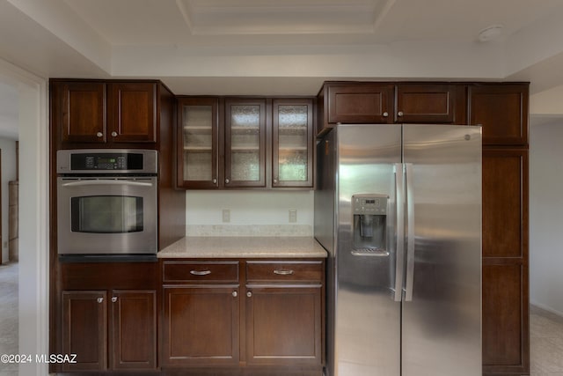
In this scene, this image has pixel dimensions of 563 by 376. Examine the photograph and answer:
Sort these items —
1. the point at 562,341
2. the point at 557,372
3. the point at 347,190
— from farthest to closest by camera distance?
the point at 562,341 → the point at 557,372 → the point at 347,190

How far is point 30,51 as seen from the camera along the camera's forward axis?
62.9 inches

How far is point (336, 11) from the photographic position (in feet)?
5.55

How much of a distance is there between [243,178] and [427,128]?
1.44m

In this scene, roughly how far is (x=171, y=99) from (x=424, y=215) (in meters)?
2.10

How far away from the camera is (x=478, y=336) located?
5.90ft

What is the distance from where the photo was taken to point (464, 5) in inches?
59.5

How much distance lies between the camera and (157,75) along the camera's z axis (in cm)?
195

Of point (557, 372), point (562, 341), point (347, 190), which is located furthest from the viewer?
point (562, 341)

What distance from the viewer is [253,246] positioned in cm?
218

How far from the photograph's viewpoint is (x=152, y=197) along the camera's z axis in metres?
2.00

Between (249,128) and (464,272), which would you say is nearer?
(464,272)

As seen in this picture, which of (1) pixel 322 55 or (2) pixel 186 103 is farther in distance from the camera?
(2) pixel 186 103

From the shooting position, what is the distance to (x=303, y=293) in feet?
6.52

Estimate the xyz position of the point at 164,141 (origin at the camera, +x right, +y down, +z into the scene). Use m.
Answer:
(-0.90, -0.36, 2.11)

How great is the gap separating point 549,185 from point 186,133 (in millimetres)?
4127

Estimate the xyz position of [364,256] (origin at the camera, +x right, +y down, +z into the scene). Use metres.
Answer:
(0.54, 0.45, 1.78)

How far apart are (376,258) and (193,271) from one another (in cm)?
127

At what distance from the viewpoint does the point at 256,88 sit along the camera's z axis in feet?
7.13

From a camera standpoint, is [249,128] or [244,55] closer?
[244,55]

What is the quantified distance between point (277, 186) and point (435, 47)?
1.54m

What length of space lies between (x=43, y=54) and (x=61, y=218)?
1.08 metres

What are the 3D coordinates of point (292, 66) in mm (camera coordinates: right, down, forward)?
(77, -848, 1918)
